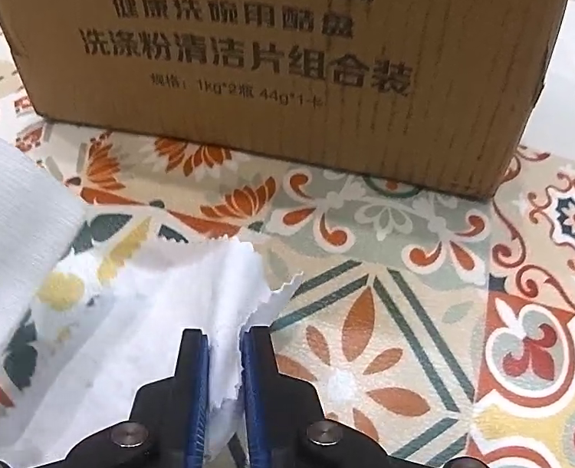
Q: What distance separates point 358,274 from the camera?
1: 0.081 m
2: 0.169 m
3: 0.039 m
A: 2
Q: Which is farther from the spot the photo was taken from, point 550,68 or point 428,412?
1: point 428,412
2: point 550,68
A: 2
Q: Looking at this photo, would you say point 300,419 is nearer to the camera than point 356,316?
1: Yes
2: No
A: 1
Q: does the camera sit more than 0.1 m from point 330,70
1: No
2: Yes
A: 2
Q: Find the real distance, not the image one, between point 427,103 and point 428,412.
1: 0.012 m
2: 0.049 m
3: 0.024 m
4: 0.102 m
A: 4
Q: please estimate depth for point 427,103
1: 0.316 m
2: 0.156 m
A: 2
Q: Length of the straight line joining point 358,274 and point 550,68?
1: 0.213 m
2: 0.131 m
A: 1
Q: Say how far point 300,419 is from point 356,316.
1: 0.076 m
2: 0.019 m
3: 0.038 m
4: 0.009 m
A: 1
